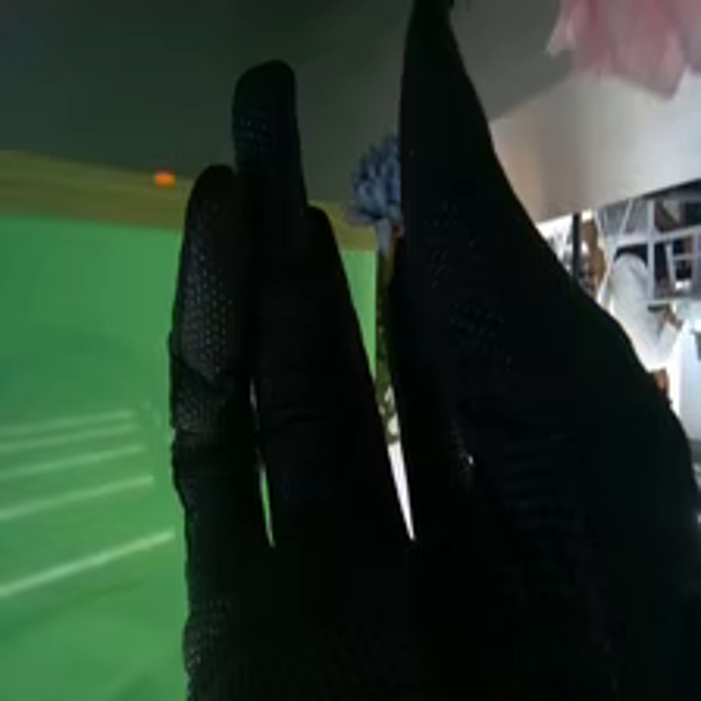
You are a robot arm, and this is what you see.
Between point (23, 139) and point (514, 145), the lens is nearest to point (23, 139).
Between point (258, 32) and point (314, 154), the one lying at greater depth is point (314, 154).
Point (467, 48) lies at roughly 6.2 in from the camera.
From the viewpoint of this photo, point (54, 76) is 6.0 in away.
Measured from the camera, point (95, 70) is 6.0 in away.
